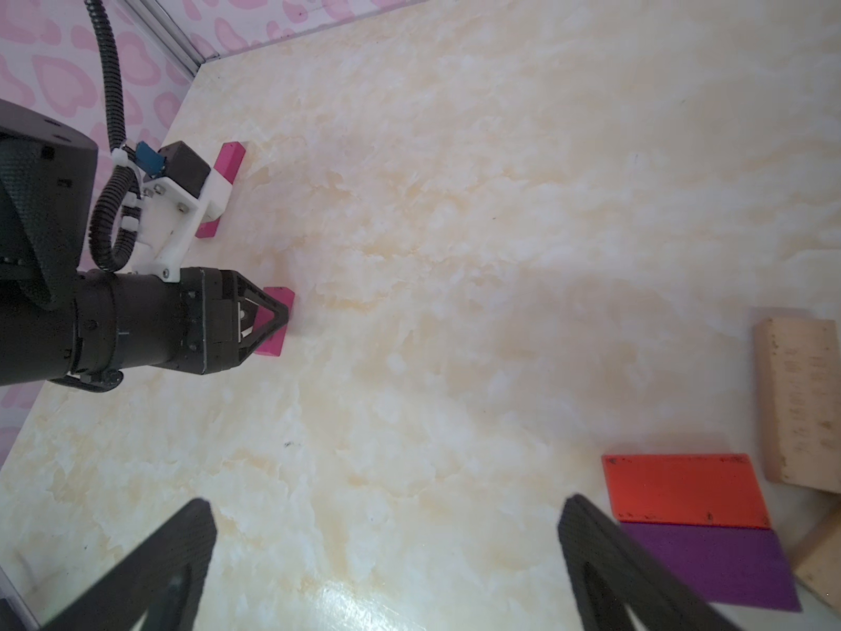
If the camera pans steadily, which direction, left or right, keeps the purple block at (709, 568) in view the longest?
A: right B: left
Answer:
A
Which direction in the camera image, right or left, would you advise sending the gripper so it ends up farther from the red block at (683, 489)?
A: left B: right
Answer:
A
Which answer, left or right, is the true side of the gripper where the red block at (683, 489) sits in the camera view?
A: right B: left
Answer:
A
If this photo were flipped vertically, which side would the purple block at (709, 568) be on, left or right?
A: right B: left
Answer:
A
